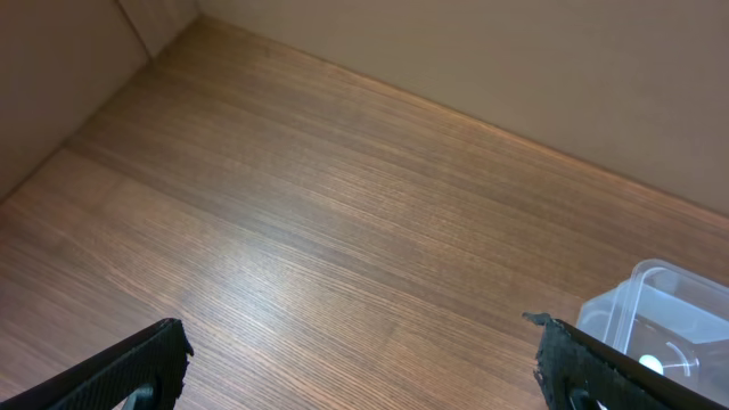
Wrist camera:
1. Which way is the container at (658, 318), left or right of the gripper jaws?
Right, as far as I can tell.
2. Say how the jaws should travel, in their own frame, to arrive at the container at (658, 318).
The gripper should go 28.4 cm right, 18.1 cm down and 19.9 cm forward.
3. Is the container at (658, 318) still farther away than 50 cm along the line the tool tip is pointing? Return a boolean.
false
